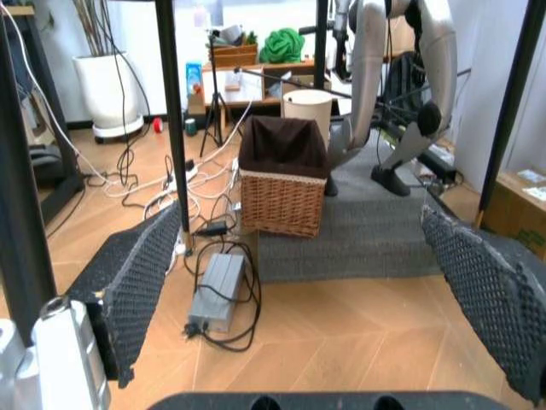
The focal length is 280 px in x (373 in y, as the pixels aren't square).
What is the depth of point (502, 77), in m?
1.318
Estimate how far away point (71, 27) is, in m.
2.308
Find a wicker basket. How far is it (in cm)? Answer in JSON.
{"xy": [281, 204], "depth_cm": 98.2}
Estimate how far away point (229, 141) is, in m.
2.095
